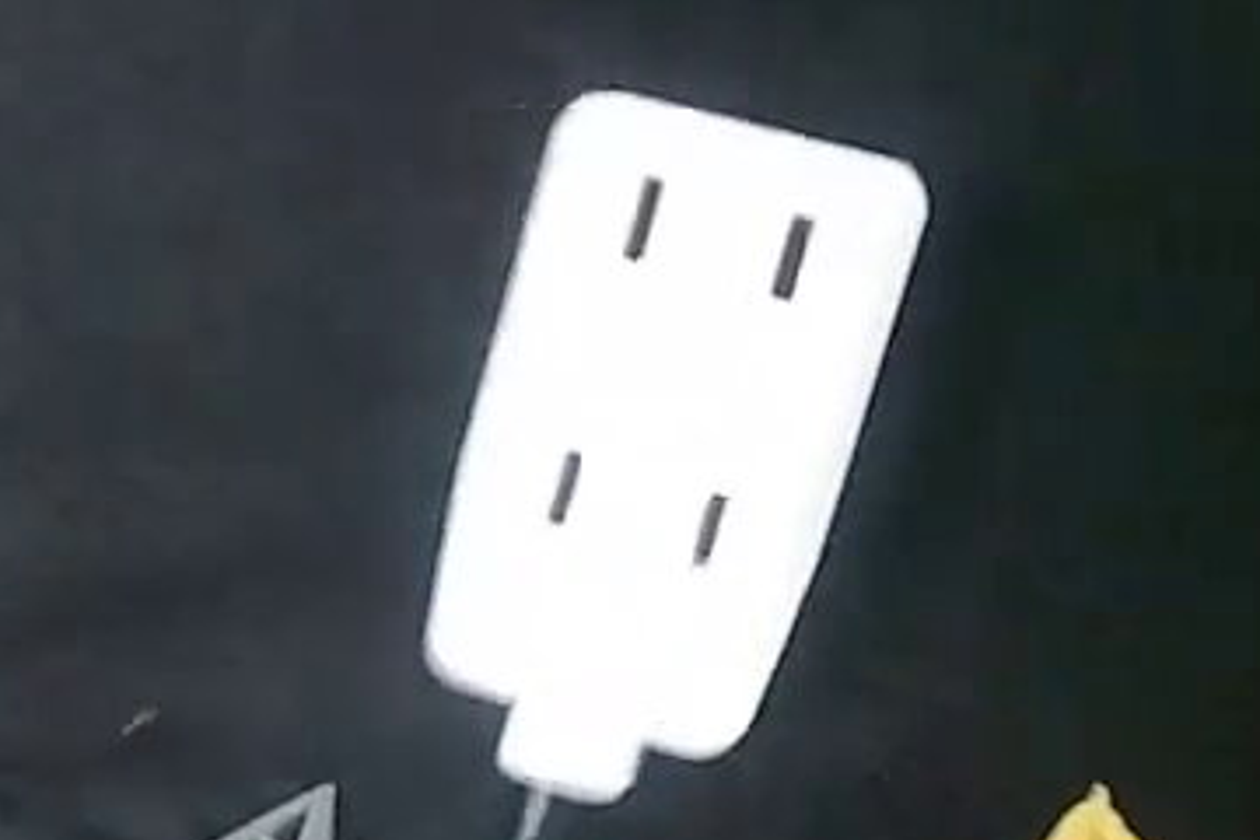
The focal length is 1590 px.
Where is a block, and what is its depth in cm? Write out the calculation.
Position in the image: (673, 439)
Edges: (567, 792), (752, 123)
Size in pixels = √((752 − 567)² + (792 − 123)²) = 694 px
True size ≈ 5.6 cm
Depth = focal length × true size ÷ size in pixels = 1590 × 5.6 ÷ 694 = 12.8 cm
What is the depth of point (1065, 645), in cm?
14.7
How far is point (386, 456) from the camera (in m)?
0.15
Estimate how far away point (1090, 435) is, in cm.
14.4
